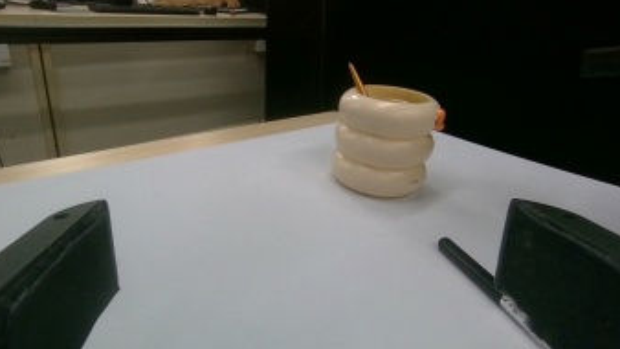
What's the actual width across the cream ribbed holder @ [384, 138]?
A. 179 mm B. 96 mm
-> B
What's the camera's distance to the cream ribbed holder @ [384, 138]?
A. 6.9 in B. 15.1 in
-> B
